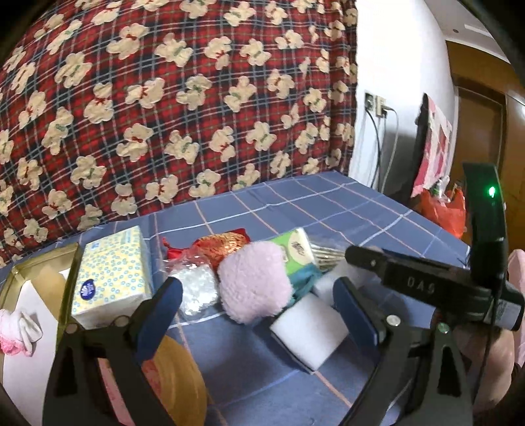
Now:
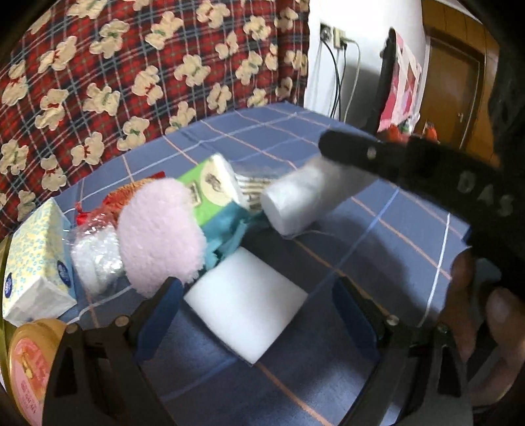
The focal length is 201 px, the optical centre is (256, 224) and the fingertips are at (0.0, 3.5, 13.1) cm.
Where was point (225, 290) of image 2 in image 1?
[302, 320]
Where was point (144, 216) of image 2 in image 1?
[252, 265]
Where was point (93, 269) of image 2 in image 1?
[190, 296]
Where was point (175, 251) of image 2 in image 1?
[274, 291]
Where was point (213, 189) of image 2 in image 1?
[298, 253]
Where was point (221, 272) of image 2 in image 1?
[299, 308]
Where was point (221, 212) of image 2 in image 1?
[301, 269]
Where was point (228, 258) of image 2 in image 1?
[301, 299]
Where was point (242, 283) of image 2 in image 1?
[311, 317]
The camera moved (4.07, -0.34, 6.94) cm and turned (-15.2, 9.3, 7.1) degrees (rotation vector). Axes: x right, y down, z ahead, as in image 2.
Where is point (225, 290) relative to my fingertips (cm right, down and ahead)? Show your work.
Same point in image 1: (302, 320)
Lens distortion: too large to triangulate
Depth by eye ≈ 11.1 cm
Right of the camera ≈ -1.8 cm
Down from the camera ≈ 3.9 cm
From the fingertips = (right, down, depth) − fingertips = (-1.8, 3.9, 11.1) − (0.0, 3.5, 13.1) = (-1.8, 0.4, -2.0) cm
If I closed now, would that point be between the fingertips? yes
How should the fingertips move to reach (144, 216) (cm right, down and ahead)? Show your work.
Same point in image 1: (252, 265)
Lens distortion: too large to triangulate
Depth by eye ≈ 11.6 cm
Right of the camera ≈ -7.3 cm
Down from the camera ≈ -0.5 cm
From the fingertips = (right, down, depth) − fingertips = (-7.3, -0.5, 11.6) − (0.0, 3.5, 13.1) = (-7.3, -4.0, -1.5) cm
If I closed now, would that point be between the fingertips? no
